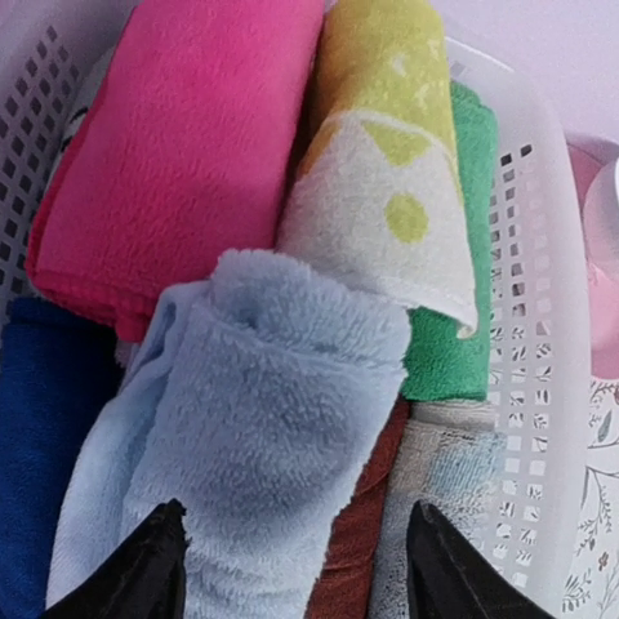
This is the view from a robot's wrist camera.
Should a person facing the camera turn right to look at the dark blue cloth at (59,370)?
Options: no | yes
yes
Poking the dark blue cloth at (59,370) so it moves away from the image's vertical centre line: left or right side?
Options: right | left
right
